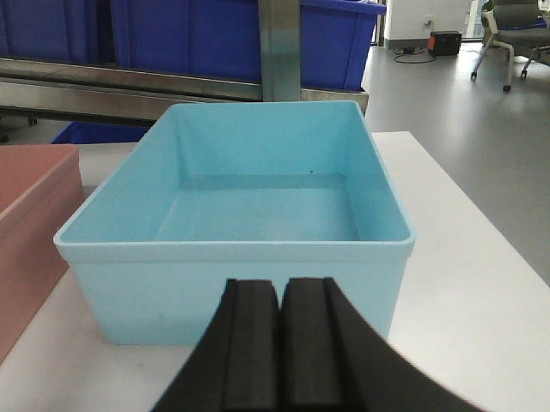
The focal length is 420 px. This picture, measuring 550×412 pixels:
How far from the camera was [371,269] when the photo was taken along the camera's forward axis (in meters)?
0.283

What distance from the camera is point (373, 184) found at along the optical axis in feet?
1.277

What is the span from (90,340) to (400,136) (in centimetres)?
56.3

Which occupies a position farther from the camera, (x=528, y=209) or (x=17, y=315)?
(x=528, y=209)

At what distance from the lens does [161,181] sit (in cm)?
48.2

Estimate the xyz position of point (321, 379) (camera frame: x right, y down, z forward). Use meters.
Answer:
(0.009, 0.033, 0.075)

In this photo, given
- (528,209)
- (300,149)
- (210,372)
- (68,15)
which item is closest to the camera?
(210,372)

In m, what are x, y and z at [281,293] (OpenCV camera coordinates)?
(0.005, 0.071, 0.297)

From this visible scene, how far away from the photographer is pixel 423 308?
36.4 cm

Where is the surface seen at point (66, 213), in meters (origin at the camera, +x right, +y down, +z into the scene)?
(-0.200, 0.020, 0.414)

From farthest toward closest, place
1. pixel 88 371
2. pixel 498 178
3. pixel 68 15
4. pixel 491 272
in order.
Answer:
pixel 498 178 → pixel 68 15 → pixel 491 272 → pixel 88 371

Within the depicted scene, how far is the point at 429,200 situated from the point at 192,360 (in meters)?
0.484

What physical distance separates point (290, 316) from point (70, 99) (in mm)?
718

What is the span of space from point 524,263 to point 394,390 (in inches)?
16.32

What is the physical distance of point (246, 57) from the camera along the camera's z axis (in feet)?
2.384

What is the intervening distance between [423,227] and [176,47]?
1.631ft

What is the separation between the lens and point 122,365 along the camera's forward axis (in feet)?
1.045

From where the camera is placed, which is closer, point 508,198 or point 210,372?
point 210,372

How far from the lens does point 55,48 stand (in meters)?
0.705

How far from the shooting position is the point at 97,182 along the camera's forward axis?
588mm

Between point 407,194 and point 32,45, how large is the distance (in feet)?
2.091

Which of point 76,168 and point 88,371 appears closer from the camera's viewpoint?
point 88,371

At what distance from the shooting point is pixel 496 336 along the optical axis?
334mm
